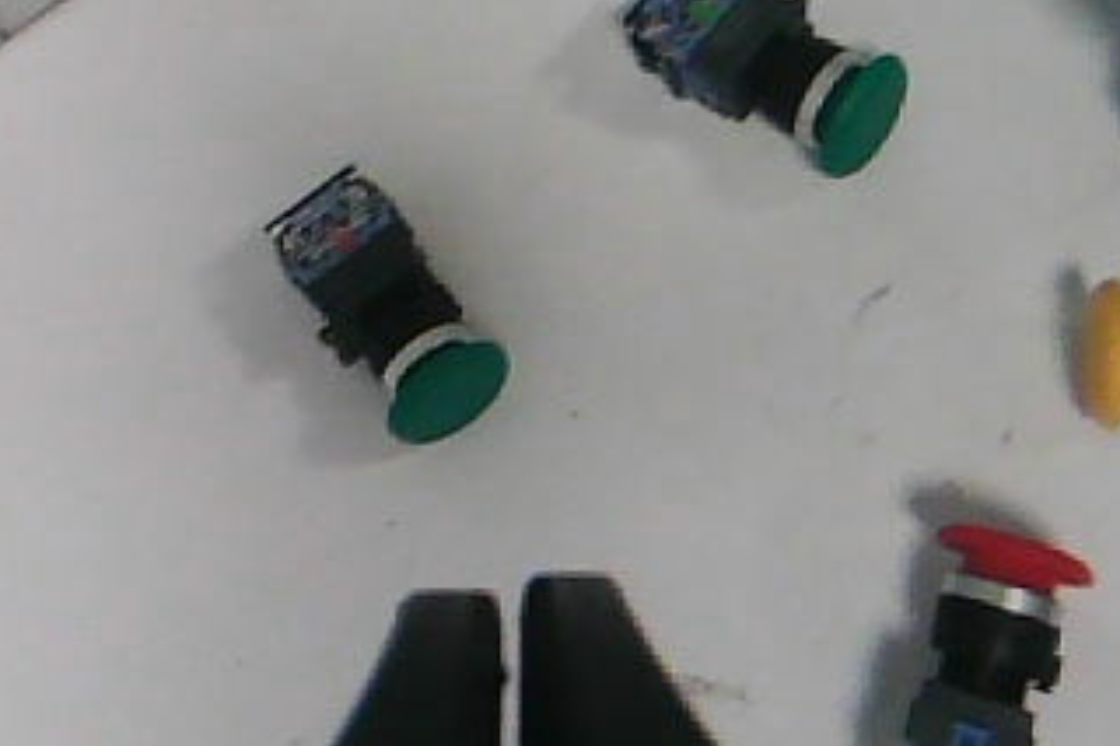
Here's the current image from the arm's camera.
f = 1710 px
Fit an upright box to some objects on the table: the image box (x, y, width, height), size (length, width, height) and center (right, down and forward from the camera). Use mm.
1. green and black button: [266, 168, 245, 277], [82, 38, 36], [-49, -18, 505] mm

